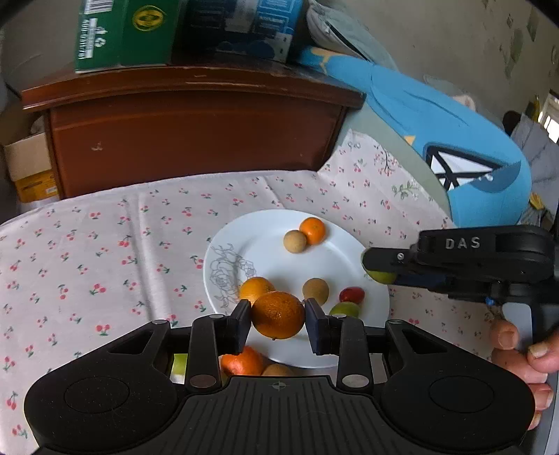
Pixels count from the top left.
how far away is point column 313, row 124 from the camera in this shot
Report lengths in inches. 15.5
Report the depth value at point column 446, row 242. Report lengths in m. 0.124
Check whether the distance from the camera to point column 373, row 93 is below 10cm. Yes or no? no
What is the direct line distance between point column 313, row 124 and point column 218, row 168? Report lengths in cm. 16.9
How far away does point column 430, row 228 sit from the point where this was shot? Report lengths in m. 0.328
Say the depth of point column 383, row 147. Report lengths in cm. 36.9
